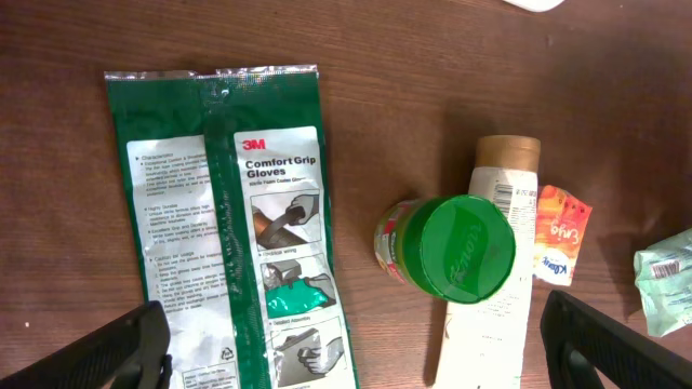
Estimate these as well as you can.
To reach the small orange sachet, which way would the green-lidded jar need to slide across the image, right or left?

Right.

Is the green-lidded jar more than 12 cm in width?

Nope.

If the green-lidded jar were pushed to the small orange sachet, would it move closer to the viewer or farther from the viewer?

Farther.

